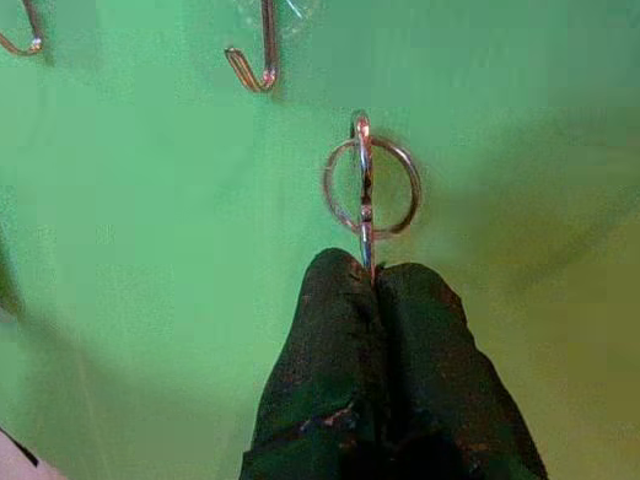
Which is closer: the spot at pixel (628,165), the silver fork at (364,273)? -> No silver fork visible.
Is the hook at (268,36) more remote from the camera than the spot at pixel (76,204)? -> No.
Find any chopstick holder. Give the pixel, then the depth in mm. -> No chopstick holder visible.
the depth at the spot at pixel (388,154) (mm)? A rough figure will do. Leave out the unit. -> 112
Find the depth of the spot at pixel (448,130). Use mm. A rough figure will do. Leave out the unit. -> 103
